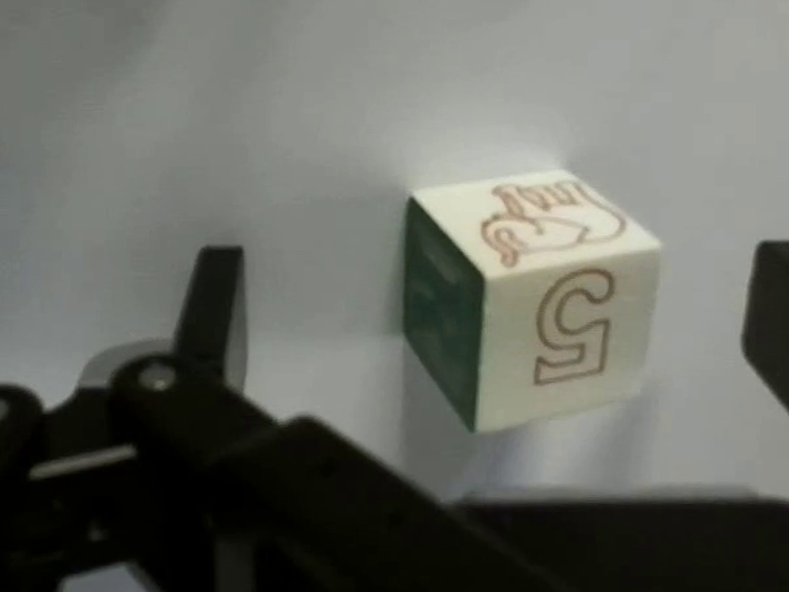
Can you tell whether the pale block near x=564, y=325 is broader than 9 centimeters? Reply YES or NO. NO
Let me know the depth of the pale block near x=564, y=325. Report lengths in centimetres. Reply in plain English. The depth of the pale block near x=564, y=325 is 14.7 centimeters.
